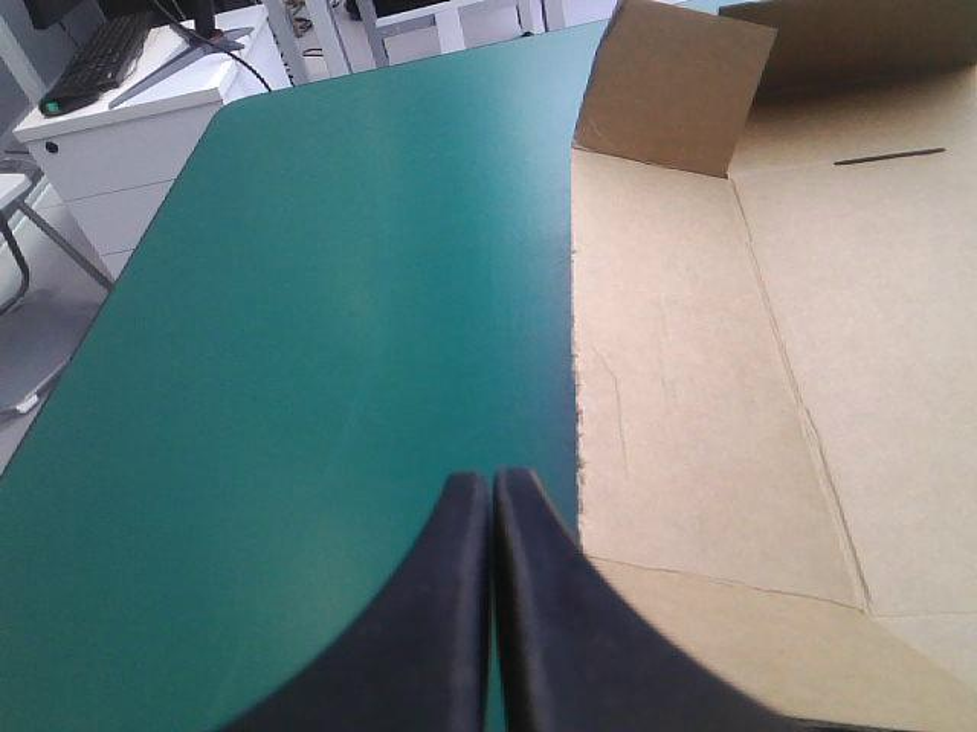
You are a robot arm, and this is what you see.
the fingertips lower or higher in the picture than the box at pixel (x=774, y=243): lower
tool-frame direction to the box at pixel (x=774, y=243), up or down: down
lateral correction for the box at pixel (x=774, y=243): right: 15.5 cm
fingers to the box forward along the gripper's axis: 28.7 cm
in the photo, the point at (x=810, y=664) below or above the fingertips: below
